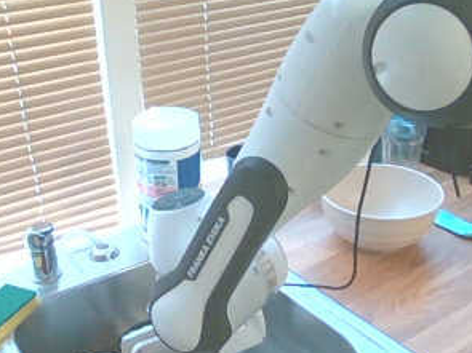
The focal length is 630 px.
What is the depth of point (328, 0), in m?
0.529
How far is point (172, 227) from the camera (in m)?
0.745
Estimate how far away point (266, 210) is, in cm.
57.0
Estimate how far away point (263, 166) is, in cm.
56.7
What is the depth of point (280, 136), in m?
0.569
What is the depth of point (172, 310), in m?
0.653
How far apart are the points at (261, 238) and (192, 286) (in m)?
0.097
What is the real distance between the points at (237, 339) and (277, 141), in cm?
39.3
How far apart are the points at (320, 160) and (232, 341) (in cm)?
38.9
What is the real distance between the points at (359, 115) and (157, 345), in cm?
43.0
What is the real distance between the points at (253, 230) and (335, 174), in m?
0.091
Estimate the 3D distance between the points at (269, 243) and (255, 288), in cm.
6.2
